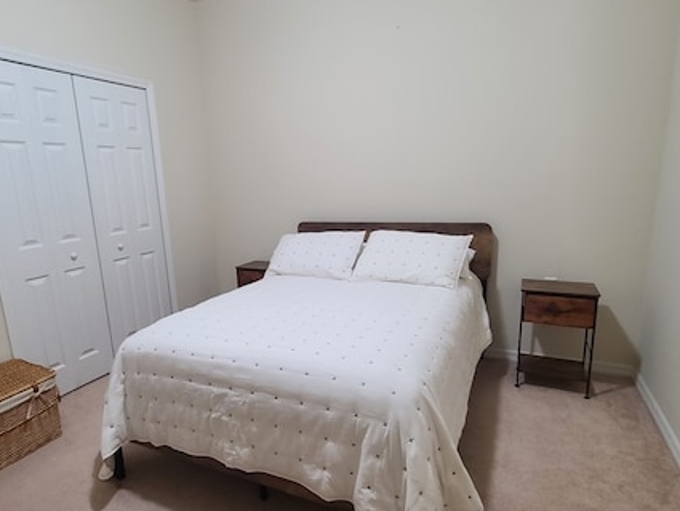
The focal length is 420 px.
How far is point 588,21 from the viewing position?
250 cm

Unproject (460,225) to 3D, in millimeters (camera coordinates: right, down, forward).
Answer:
(775, -194, 2862)

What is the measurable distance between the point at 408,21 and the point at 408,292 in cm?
179

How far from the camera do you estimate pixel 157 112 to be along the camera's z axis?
3085 millimetres

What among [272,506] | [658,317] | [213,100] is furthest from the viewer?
[213,100]

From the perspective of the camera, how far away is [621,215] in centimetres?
260

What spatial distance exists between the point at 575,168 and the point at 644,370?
1.22 meters

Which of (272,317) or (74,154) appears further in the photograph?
(74,154)

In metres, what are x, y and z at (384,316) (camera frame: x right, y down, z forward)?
(0.19, 0.27, 1.89)

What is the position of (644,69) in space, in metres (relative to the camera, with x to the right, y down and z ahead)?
(1.63, -1.00, 2.45)

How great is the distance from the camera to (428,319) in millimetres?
1851

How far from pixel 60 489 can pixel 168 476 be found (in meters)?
0.45

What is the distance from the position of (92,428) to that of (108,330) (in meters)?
0.79

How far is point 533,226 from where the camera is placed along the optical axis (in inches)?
109

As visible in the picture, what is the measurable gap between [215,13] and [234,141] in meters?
0.99

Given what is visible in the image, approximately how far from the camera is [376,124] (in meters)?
3.03

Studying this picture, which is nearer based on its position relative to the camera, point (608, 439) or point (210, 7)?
point (608, 439)

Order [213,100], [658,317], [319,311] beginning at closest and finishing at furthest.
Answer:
[319,311], [658,317], [213,100]

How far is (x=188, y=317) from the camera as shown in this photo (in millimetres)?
1885

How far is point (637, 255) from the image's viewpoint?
261 centimetres

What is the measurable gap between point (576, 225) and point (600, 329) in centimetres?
67

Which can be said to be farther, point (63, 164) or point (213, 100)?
point (213, 100)

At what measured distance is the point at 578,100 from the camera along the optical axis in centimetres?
258
